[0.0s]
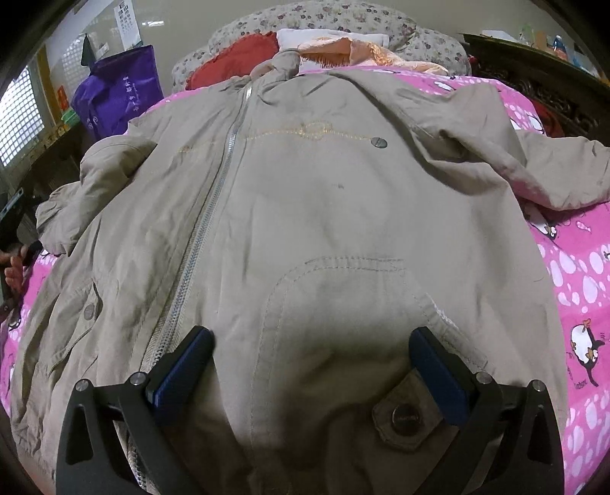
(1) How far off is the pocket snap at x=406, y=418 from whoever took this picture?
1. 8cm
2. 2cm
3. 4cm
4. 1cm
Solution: 1
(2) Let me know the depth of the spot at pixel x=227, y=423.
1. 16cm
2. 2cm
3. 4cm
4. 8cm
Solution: 4
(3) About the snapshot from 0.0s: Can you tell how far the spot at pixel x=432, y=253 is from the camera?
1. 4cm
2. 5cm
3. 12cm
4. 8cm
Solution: 3
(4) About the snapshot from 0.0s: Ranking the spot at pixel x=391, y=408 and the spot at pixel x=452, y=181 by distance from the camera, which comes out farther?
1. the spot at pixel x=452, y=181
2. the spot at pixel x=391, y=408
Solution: 1
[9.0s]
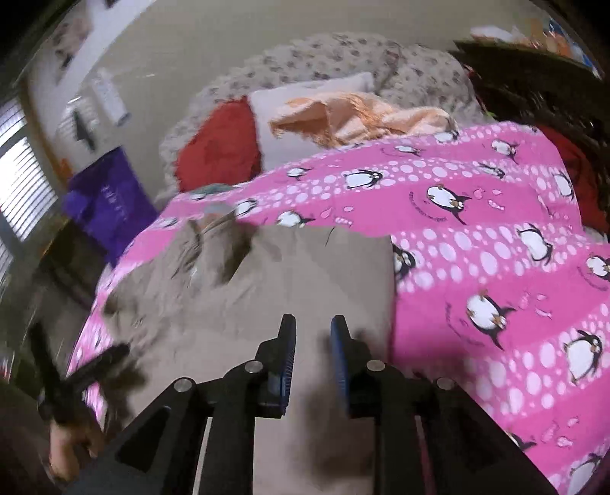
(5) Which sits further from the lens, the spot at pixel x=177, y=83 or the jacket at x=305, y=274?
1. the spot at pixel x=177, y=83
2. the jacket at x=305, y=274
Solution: 1
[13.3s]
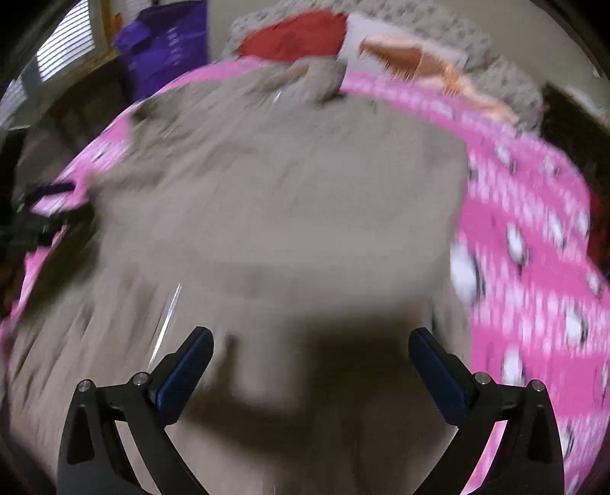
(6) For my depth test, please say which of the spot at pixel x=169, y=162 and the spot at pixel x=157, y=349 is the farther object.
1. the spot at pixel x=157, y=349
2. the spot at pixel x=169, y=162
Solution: 2
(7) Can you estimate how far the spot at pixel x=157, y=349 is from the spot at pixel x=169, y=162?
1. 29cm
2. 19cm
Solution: 2
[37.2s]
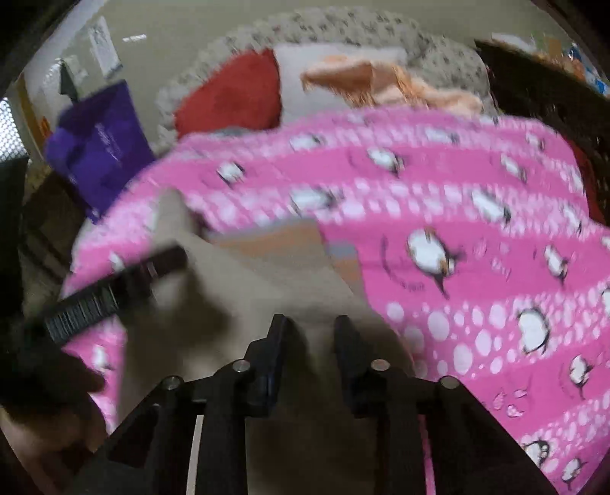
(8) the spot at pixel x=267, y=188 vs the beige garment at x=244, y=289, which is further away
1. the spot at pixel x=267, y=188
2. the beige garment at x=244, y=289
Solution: 1
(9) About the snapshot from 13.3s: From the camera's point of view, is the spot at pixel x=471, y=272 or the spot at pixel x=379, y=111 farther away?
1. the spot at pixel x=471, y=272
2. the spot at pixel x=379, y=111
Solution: 2
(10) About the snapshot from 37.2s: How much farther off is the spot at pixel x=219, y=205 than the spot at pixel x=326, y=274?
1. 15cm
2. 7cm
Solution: 2
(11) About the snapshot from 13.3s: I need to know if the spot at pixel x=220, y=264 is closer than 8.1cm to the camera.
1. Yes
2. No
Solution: 2
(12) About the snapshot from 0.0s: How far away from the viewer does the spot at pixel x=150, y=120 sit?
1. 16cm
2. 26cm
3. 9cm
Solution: 2
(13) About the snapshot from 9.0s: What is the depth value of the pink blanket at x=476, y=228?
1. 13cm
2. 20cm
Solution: 2
